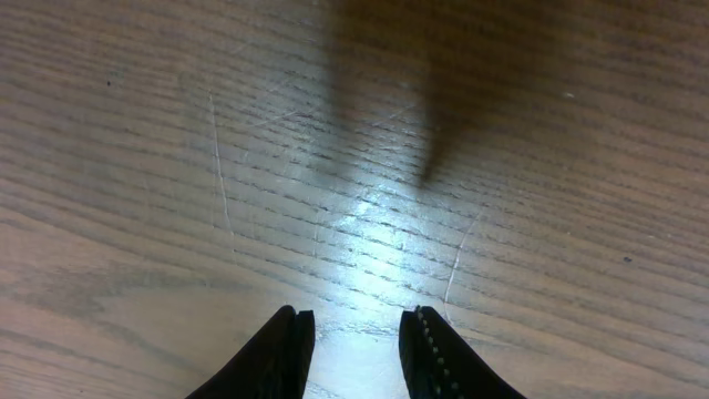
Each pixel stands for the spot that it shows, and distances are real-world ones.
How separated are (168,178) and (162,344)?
9.1cm

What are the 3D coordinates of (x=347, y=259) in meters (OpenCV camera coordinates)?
(-0.004, 0.022, 0.132)

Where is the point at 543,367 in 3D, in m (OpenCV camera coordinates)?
(0.077, 0.070, 0.148)

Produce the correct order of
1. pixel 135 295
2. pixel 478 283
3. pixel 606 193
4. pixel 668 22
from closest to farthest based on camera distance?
pixel 668 22, pixel 606 193, pixel 478 283, pixel 135 295

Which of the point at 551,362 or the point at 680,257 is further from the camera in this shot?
the point at 551,362

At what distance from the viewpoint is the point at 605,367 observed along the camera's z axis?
0.145m

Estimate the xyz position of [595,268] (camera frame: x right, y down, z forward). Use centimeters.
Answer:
(8.2, 2.4, 12.3)

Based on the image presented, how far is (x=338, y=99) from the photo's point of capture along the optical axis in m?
0.105

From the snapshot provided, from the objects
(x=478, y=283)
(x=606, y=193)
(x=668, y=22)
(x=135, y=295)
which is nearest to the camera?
(x=668, y=22)

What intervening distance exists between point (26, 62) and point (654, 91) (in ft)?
0.594

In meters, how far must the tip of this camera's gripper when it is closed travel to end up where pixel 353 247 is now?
0.038

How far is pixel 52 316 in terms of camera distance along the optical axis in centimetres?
16.6

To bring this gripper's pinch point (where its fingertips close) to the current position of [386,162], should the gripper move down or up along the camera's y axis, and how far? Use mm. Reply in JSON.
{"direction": "up", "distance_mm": 46}

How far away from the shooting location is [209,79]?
0.346 ft

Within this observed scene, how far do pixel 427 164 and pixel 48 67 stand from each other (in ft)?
0.393

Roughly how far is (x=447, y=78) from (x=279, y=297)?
0.103 m

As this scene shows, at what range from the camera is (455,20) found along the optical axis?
0.301ft

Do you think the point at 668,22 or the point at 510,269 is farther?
the point at 510,269

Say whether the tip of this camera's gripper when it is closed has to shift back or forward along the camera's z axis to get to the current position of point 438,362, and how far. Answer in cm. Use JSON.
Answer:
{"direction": "back", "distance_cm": 2.6}

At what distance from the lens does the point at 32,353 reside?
0.596 ft

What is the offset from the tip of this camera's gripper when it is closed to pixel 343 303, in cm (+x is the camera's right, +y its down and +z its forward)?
(-0.4, 0.7, 4.7)

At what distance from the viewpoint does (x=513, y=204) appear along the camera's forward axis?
11.5 centimetres

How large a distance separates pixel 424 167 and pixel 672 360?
5.05 inches

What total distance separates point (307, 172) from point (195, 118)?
0.126 ft

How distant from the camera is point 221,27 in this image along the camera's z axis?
0.322 feet

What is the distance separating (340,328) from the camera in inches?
5.89

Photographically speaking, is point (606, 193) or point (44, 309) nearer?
point (606, 193)
